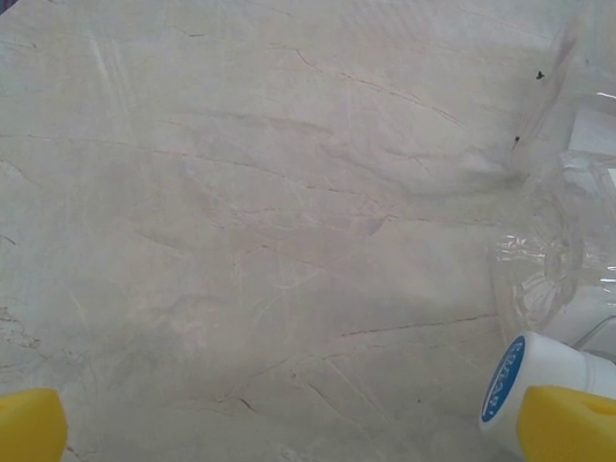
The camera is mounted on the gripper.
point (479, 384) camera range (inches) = 6
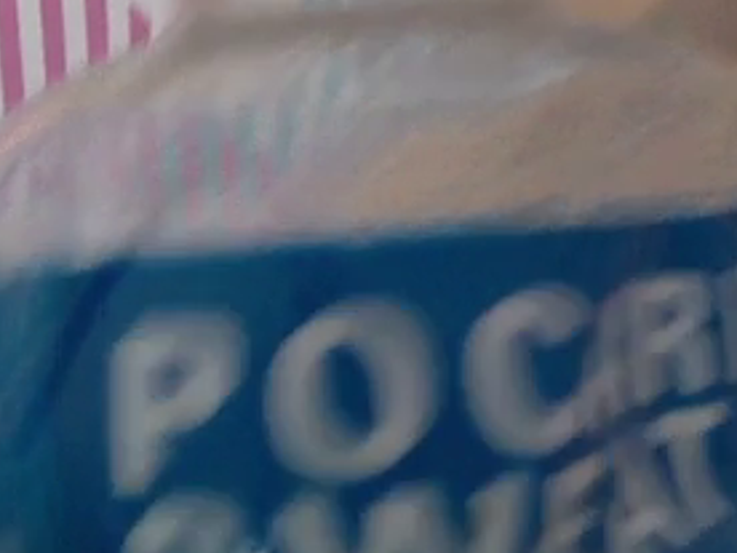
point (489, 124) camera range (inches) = 3
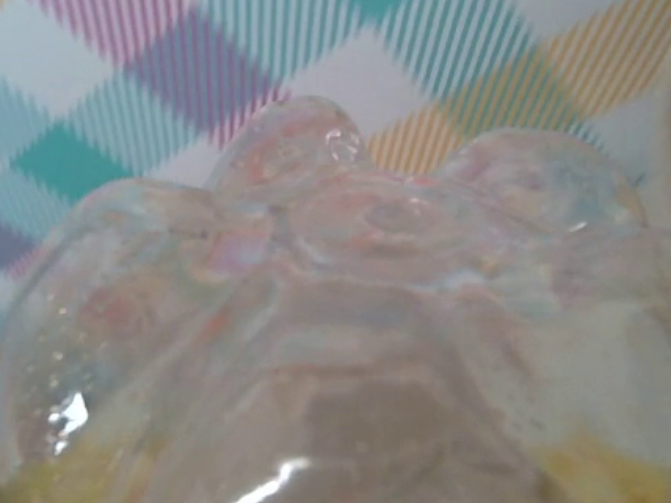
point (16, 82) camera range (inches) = 19
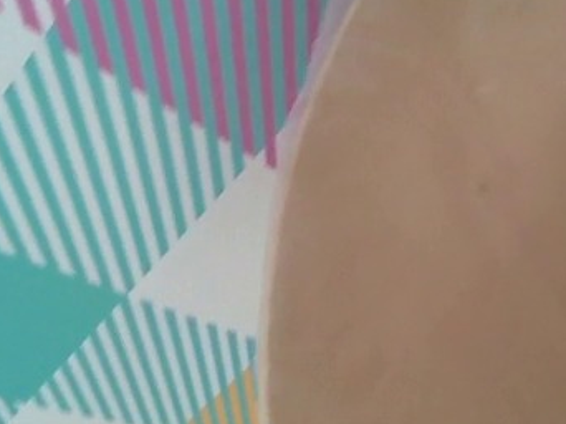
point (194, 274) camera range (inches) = 12
